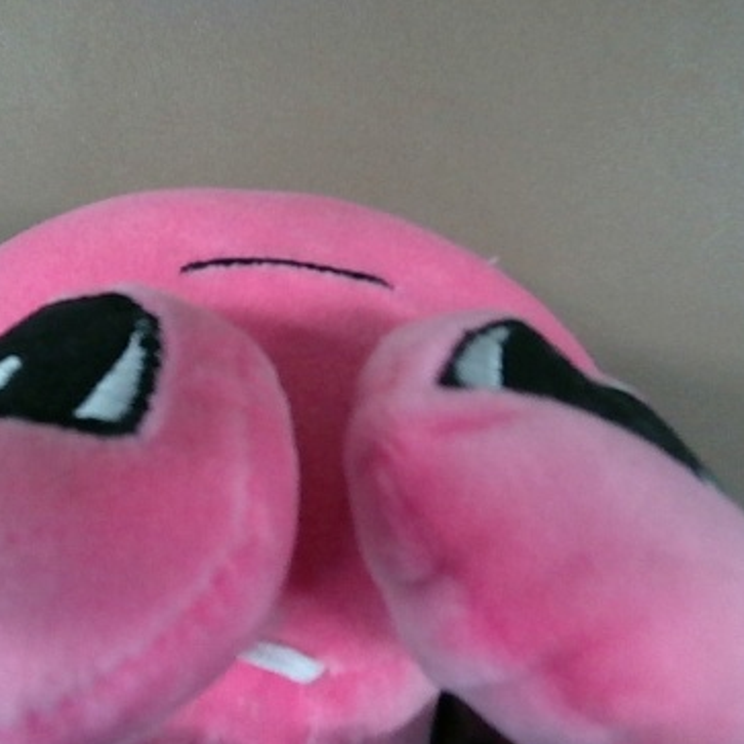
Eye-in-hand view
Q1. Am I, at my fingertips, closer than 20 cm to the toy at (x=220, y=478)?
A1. Yes

